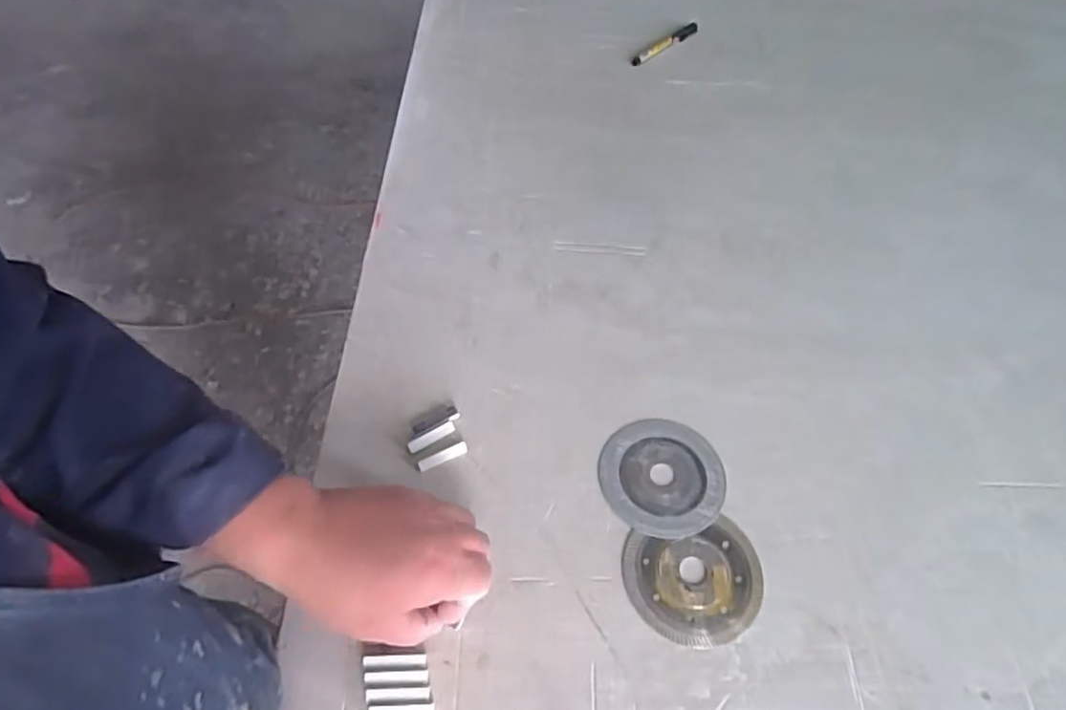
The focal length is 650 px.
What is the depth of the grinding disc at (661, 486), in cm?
50.4
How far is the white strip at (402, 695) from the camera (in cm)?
40.7
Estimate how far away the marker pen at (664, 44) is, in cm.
83.3
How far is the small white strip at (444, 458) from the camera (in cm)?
50.2
